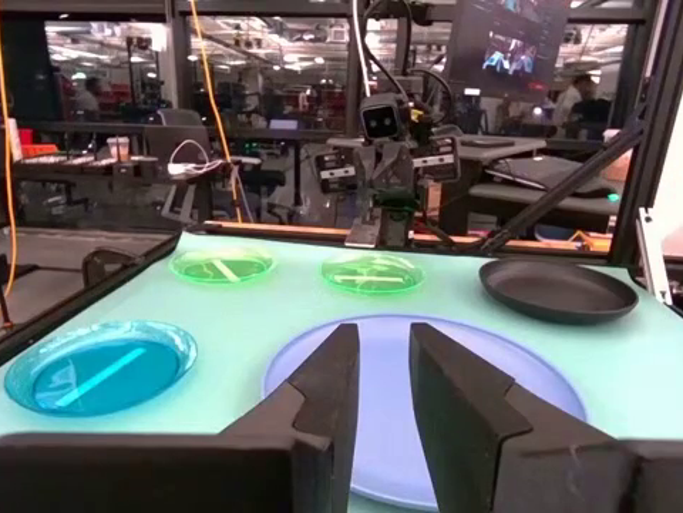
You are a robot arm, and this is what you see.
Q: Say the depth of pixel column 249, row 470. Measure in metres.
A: Maybe 0.035 m.
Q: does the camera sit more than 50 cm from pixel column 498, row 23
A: Yes
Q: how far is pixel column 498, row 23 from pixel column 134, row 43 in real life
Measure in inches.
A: About 114.8 in, straight-line.
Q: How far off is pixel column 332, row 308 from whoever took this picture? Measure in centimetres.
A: Pixel column 332, row 308 sits about 56.7 cm away.
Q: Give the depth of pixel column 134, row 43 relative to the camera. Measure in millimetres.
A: Maybe 3154 mm.
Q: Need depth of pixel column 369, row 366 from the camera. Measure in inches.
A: The depth is 17.1 in.
